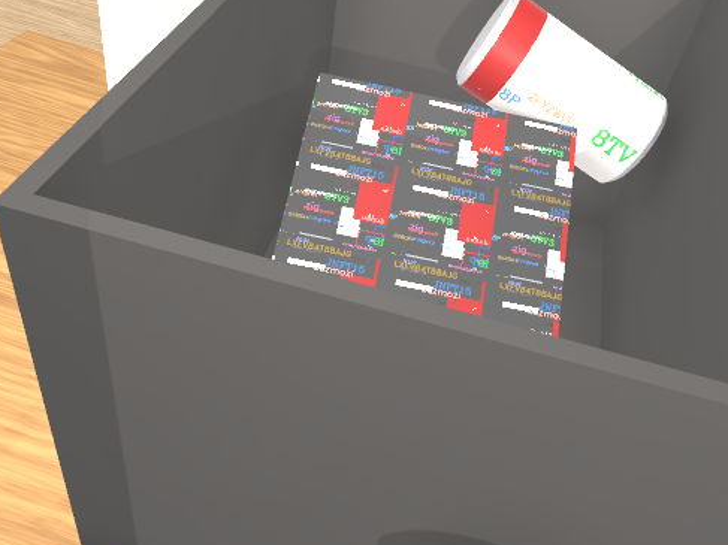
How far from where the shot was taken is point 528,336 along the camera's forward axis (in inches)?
8.41

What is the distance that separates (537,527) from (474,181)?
221mm

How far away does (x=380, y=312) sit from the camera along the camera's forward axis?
0.215 m

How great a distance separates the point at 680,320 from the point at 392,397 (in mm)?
198

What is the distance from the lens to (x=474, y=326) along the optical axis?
214mm

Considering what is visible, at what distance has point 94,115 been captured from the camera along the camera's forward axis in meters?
0.263

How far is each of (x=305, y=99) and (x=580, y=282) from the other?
9.58 inches

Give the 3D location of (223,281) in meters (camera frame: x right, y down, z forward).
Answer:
(-0.041, 0.003, 0.222)

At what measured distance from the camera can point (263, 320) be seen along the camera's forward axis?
229 millimetres

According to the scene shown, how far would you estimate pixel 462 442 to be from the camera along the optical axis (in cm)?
24.4

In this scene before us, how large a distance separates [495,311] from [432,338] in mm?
197

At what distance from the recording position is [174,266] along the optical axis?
223 millimetres

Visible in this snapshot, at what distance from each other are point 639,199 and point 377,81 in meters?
0.214

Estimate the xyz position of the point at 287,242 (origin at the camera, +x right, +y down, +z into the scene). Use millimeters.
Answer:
(-41, -16, 411)

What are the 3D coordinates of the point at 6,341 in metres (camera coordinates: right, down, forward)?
(-0.213, 0.041, 0.463)

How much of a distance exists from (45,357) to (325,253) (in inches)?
6.76

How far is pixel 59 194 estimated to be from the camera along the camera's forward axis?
0.244 meters

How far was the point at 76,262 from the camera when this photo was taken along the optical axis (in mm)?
233
